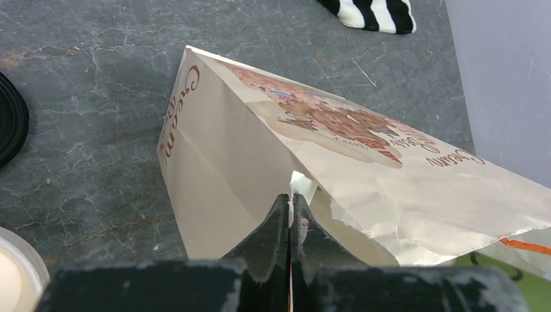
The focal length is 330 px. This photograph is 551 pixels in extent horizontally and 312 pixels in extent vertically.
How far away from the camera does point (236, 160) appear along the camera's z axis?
0.196 meters

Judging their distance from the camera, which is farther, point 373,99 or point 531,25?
point 531,25

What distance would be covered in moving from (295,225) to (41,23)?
319mm

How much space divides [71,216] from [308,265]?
0.919 feet

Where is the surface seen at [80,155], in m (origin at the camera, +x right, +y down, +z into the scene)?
(-0.172, -0.001, 0.297)

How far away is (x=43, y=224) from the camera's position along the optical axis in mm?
273

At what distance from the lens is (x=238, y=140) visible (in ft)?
0.642

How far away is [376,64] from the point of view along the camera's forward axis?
1.886ft

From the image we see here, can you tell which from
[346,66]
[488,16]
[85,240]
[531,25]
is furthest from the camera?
[488,16]

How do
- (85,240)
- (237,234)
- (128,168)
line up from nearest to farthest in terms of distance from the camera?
(237,234)
(85,240)
(128,168)

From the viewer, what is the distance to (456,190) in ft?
0.544

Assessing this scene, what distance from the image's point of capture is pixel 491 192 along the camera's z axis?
178 millimetres

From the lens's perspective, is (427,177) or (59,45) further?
(59,45)

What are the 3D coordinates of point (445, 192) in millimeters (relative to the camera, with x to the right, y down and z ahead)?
(86, 19, 159)

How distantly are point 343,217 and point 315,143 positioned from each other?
2.15 inches

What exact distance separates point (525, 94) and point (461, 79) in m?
0.141

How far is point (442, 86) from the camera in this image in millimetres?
704

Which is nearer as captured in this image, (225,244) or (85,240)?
(225,244)

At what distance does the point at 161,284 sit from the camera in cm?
3.3

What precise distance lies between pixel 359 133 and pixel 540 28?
734 mm

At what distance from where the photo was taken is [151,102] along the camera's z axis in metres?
0.340

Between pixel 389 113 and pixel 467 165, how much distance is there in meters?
0.372

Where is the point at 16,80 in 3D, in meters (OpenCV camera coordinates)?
(-0.215, -0.063, 0.282)
